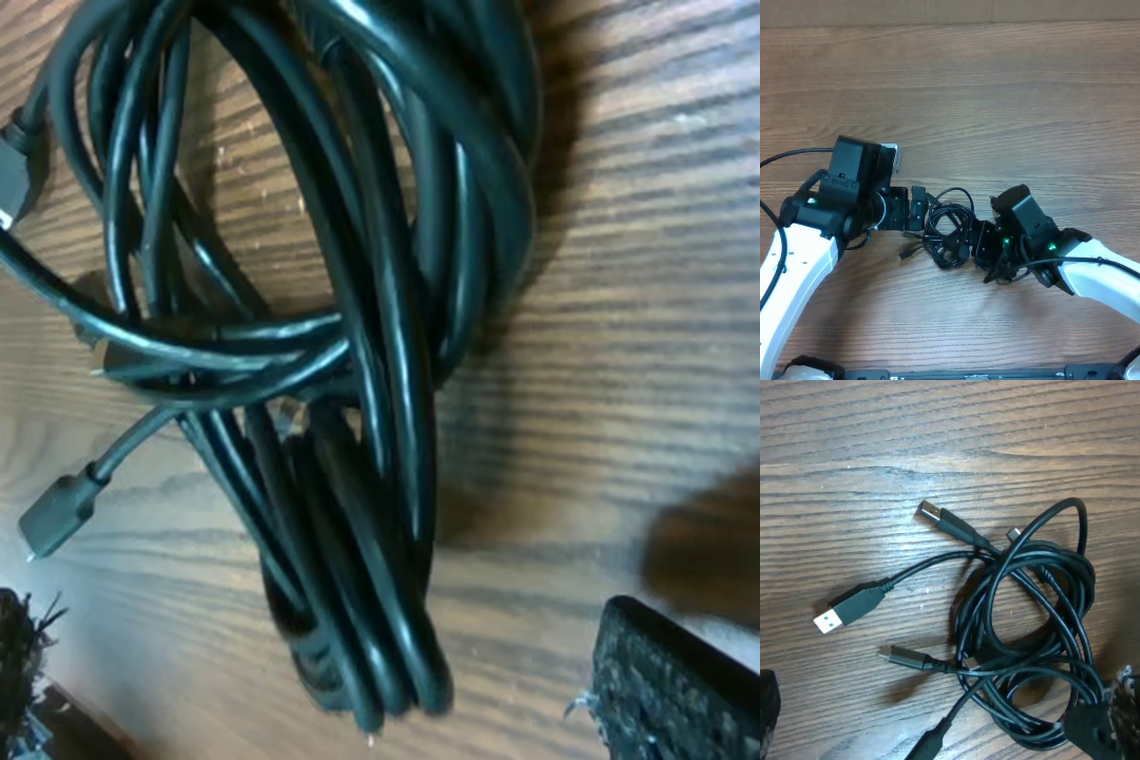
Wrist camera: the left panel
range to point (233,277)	135 mm
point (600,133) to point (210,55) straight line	74 mm
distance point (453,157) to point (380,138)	13 mm
